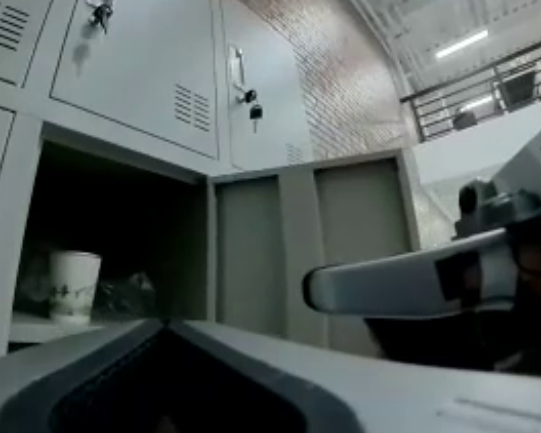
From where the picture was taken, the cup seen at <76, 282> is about 12.8 in away.
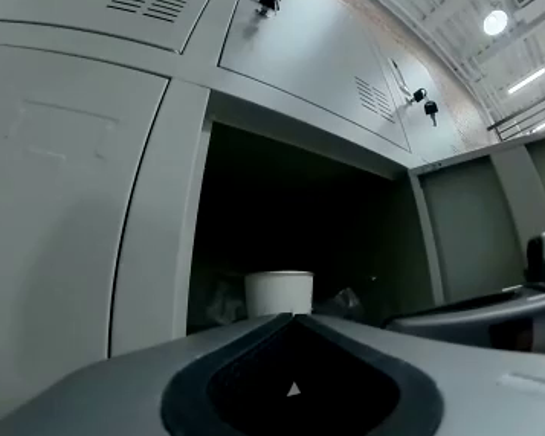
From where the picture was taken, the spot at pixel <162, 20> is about 6.0 in away.
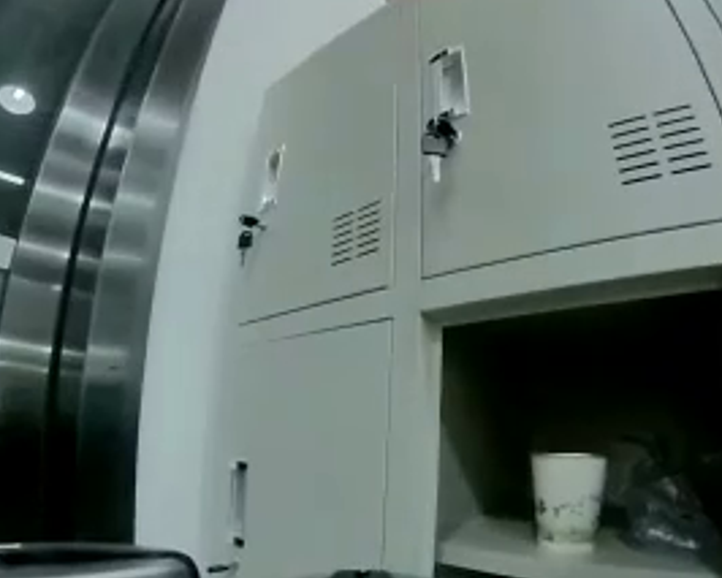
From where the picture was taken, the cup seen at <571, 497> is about 11.5 in away.
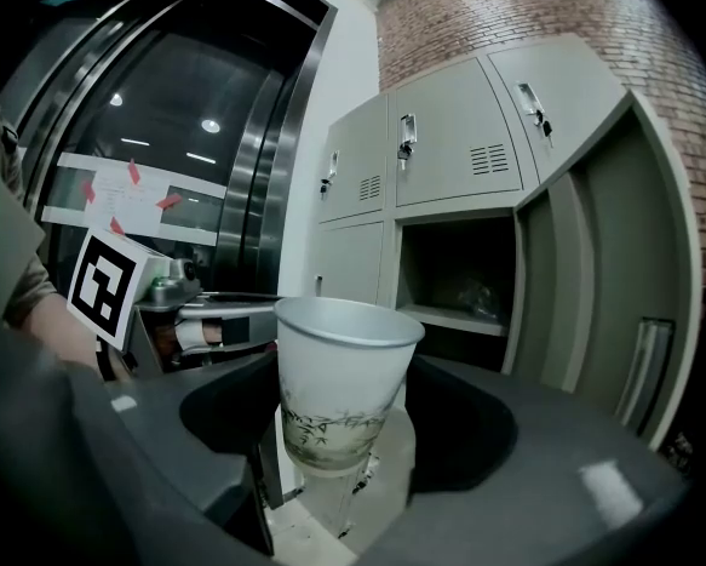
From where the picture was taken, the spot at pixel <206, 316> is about 3.9 in away.
